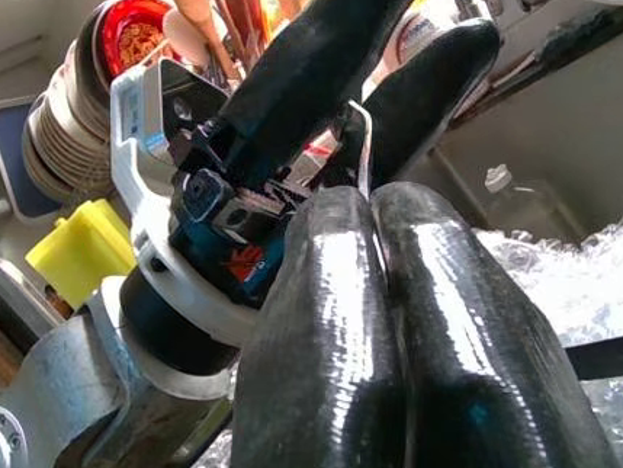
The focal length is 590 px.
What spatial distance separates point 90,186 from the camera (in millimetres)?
889

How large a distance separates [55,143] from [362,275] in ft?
2.912

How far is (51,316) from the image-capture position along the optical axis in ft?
1.658

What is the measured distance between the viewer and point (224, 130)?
0.165m

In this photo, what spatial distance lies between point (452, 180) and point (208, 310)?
1.855ft

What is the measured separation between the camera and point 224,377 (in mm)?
208

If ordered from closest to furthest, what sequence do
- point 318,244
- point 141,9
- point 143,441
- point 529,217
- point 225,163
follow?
point 318,244
point 225,163
point 143,441
point 529,217
point 141,9

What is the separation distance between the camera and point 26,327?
0.485 m

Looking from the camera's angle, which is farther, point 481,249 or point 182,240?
point 182,240

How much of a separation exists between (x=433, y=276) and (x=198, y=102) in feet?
0.559

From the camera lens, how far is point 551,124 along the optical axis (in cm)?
59.8

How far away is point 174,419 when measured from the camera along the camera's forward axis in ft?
0.646

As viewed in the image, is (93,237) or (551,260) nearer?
(551,260)

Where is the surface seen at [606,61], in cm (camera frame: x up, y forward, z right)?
(16.1, 53.1, 27.4)

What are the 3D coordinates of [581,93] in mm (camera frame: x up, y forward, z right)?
(138, 562, 265)

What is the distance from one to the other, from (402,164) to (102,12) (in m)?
0.649

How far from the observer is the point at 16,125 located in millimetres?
934

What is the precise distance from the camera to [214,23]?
0.724 metres

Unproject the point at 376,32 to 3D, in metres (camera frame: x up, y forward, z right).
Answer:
(0.053, 0.150, 0.017)

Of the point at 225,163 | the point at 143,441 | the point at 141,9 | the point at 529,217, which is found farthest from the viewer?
the point at 141,9

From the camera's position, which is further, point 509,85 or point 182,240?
point 509,85

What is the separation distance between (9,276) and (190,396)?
392mm

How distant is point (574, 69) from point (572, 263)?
454 mm
